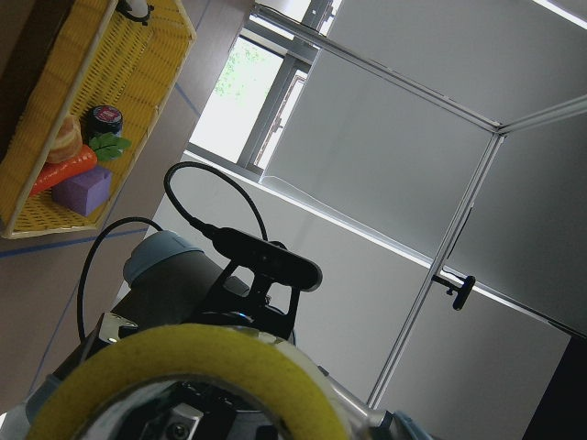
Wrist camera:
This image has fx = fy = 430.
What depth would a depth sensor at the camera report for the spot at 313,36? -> 135.8 centimetres, roughly.
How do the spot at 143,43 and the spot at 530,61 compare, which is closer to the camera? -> Pretty sure it's the spot at 143,43.
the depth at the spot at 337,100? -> Its depth is about 254.3 centimetres.
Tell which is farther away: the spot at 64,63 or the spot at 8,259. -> The farther one is the spot at 8,259.
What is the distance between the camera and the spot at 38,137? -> The depth is 48.9 centimetres.
